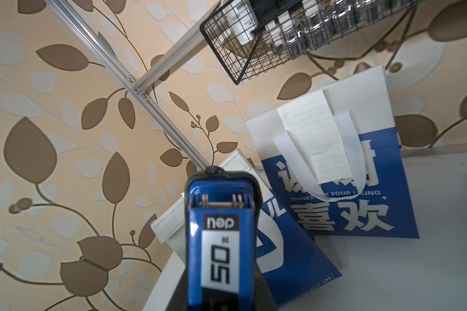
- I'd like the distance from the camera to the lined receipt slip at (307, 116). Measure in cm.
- 29.8 cm.
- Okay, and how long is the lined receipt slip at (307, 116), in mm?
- Estimated 138 mm.
